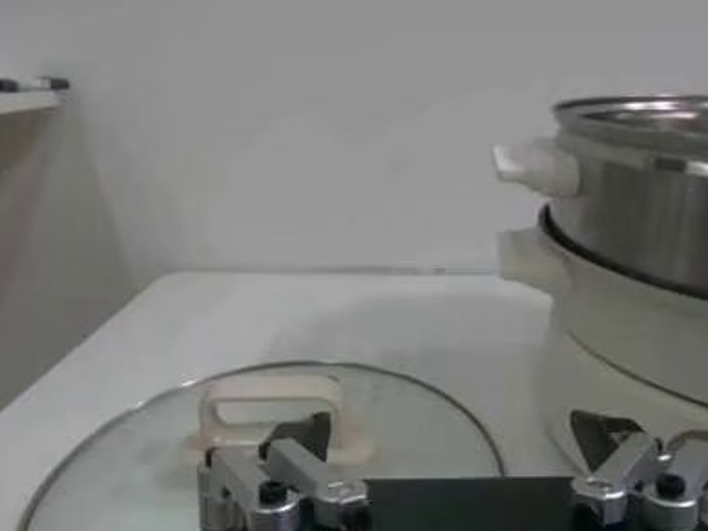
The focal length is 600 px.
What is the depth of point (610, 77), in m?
0.64
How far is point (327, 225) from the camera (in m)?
0.71
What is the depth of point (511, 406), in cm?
46.4
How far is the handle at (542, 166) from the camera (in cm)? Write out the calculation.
True span ≈ 4.7 cm
Opposite edges: (495, 166), (579, 166)
Span in pixels = 579 − 495 = 84 px
Distance from the camera = focal length × true span / span in pixels = 600 × 4.7 / 84 = 33.6 cm
